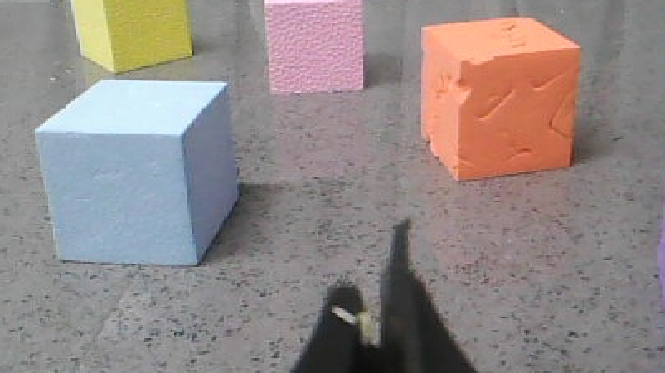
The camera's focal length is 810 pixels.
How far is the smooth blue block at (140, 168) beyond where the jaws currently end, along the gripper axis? 19 cm.
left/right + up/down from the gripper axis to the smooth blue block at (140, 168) 9 cm to the left, then 6 cm down.
